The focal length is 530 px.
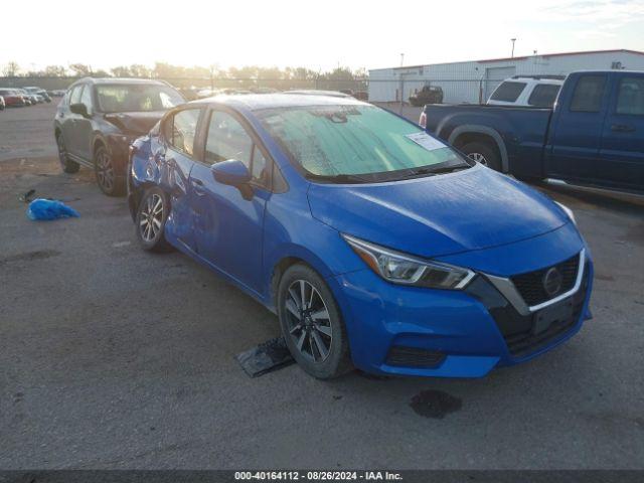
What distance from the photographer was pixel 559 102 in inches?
289

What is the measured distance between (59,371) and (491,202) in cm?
286

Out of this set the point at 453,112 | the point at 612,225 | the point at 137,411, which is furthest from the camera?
the point at 453,112

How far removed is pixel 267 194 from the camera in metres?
3.41

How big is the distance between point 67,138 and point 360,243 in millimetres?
8385

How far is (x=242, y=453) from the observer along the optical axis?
8.44 ft

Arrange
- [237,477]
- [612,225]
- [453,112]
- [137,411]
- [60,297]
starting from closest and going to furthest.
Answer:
[237,477] → [137,411] → [60,297] → [612,225] → [453,112]

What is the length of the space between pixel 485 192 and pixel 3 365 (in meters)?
3.25

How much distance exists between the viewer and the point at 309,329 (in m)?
3.16

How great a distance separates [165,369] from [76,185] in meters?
6.78

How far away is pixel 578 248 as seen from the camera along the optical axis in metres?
3.06

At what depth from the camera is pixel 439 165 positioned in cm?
382

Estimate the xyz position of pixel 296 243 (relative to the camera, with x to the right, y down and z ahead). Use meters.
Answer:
(-0.15, 0.01, 3.06)

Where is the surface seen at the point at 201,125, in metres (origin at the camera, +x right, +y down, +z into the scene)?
(-0.99, -0.95, 4.33)

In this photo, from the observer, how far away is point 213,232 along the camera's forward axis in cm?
398

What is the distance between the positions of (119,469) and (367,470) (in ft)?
3.82

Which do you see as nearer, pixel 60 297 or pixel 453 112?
pixel 60 297

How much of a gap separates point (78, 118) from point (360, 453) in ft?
26.5

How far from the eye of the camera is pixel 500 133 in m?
7.84

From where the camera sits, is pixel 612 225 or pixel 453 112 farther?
pixel 453 112

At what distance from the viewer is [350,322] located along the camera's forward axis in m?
2.80

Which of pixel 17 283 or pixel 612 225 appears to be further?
pixel 612 225

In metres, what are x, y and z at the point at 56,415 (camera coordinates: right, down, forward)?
(-1.45, 0.95, 2.88)
